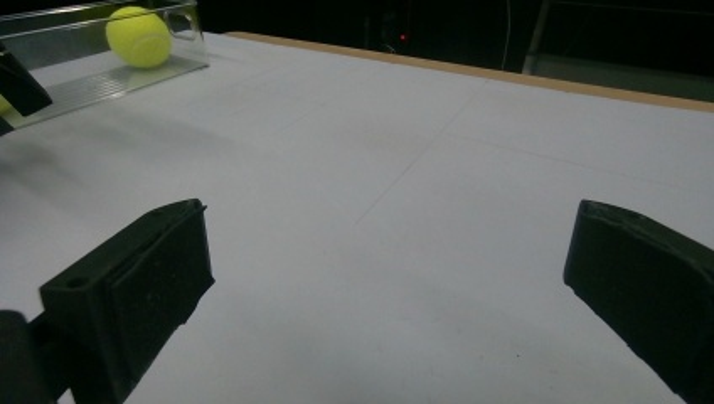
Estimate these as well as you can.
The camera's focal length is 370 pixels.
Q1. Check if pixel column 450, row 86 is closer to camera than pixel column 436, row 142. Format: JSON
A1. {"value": false}

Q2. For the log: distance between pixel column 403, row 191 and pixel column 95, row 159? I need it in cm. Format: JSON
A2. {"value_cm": 23.5}

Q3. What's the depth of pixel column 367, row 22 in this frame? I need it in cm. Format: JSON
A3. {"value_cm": 157.3}

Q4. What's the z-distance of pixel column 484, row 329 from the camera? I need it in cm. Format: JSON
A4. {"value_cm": 15.8}

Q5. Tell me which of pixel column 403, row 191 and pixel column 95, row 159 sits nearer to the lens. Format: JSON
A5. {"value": "pixel column 403, row 191"}

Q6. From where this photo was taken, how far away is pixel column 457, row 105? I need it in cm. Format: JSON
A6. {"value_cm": 35.1}

